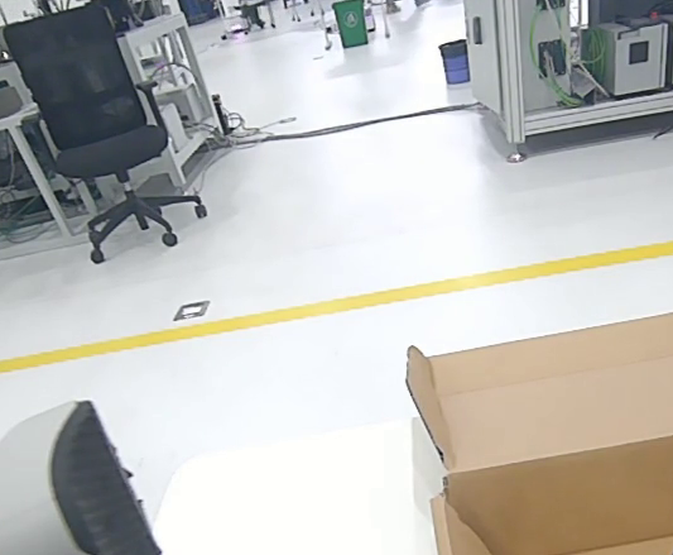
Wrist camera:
**Between point <148, 415> and point <89, 239>, which is at greater depth?**
Checking point <148, 415> against point <89, 239>, the farther from the camera turns out to be point <89, 239>.

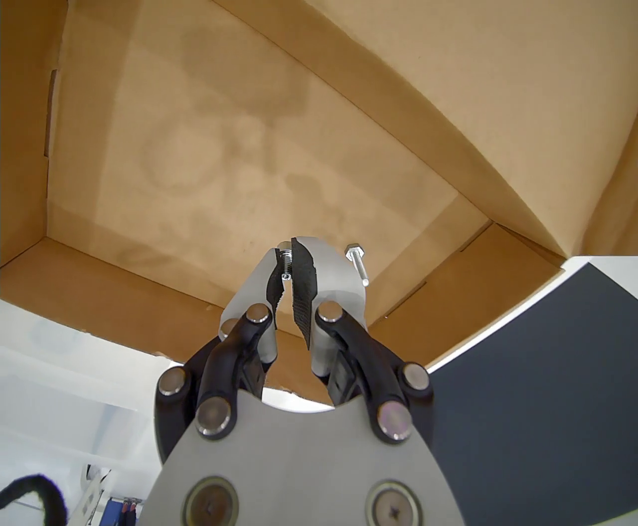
**Between point <479, 259> and point <160, 33>, which is at greater depth?**
Checking point <479, 259> against point <160, 33>, the farther from the camera turns out to be point <479, 259>.

